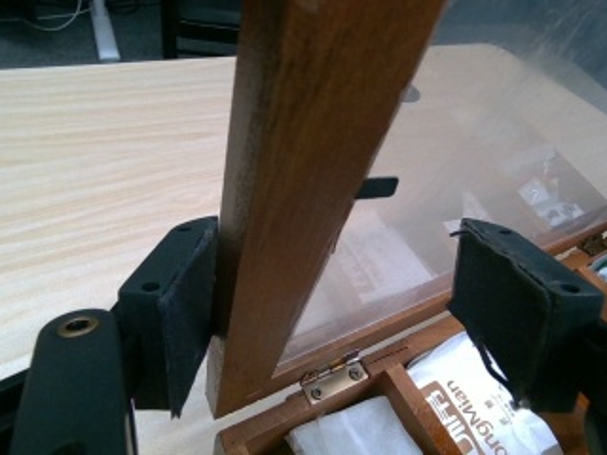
Along the camera's viewing axis, the point at (583, 328) is 0.07 m out.
Relative to the camera, the point at (35, 220) sits at a depth of 0.22 m.
In this image, the depth of the point at (200, 211) is roughly 0.25 m.
